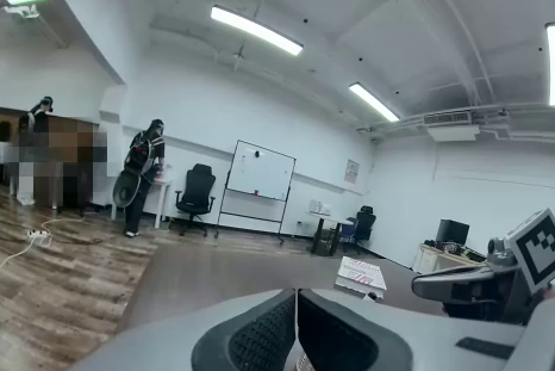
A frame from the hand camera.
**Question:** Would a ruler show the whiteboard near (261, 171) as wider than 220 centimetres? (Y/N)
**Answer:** N

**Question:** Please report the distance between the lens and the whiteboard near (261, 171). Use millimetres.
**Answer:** 3274 millimetres

